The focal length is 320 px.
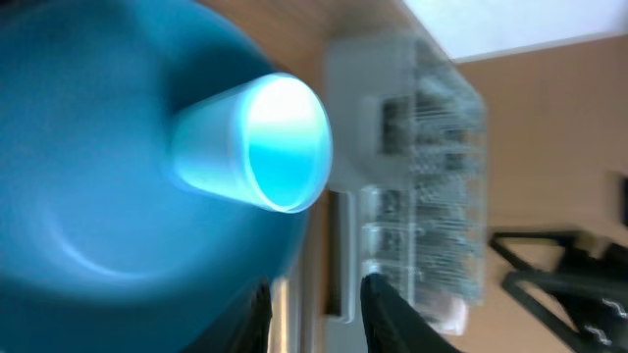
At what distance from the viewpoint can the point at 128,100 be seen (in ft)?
0.614

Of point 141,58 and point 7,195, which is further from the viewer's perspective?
point 141,58

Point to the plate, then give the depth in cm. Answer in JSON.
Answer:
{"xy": [88, 176], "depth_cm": 17.3}

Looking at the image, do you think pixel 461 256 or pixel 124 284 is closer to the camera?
pixel 124 284

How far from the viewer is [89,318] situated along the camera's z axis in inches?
6.46

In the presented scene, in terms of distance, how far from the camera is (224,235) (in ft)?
0.805

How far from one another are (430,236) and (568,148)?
454mm

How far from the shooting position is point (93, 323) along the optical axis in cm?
16.4

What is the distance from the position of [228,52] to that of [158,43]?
0.133ft

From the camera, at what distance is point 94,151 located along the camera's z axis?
175 millimetres

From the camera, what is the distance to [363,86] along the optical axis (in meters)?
0.338

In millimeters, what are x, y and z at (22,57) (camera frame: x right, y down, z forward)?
(-135, -55, 145)

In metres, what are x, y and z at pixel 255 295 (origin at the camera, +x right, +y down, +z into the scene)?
(-0.015, 0.029, 0.078)

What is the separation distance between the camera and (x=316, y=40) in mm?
353

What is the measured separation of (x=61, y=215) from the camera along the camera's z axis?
0.163 meters

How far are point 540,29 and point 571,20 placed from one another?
2.15 inches

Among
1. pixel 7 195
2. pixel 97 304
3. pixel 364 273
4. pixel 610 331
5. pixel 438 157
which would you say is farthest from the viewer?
pixel 438 157

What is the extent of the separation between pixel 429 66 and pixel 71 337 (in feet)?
1.478
